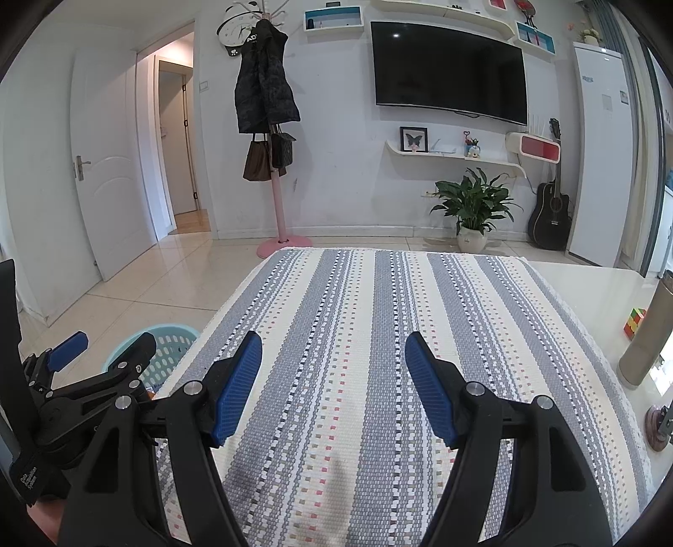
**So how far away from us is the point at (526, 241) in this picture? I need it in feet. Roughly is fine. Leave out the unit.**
6

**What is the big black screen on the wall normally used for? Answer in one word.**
Viewing

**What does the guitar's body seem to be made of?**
It seems to be made of wood with a dark finish.

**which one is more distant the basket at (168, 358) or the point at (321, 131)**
point at (321, 131)

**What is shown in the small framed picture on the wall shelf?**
It shows a dark butterfly on a light background.

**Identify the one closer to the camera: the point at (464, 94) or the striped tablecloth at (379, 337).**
striped tablecloth at (379, 337)

